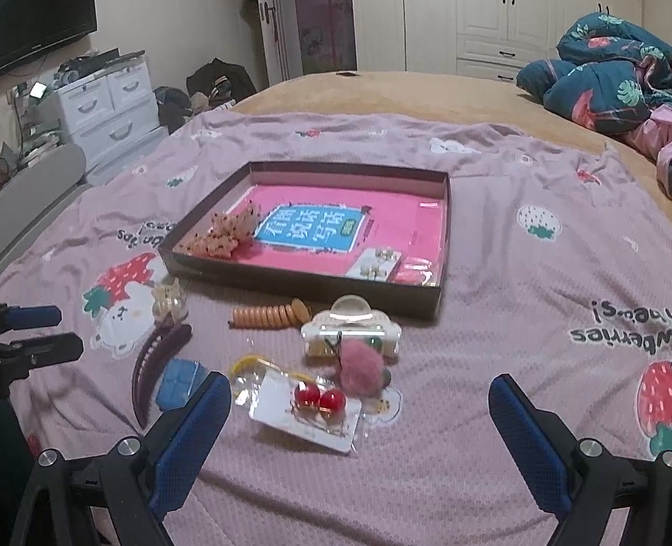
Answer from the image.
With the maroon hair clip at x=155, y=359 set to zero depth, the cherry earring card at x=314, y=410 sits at -45 mm.
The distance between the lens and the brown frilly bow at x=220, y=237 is 367 mm.
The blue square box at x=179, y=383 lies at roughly 220 mm from the camera.
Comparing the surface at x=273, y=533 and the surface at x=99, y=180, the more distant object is the surface at x=99, y=180.
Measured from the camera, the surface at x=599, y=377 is 195 mm away.
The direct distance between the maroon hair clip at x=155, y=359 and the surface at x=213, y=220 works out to 192 mm.
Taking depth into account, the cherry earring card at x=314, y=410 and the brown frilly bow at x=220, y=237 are 241 mm apart.
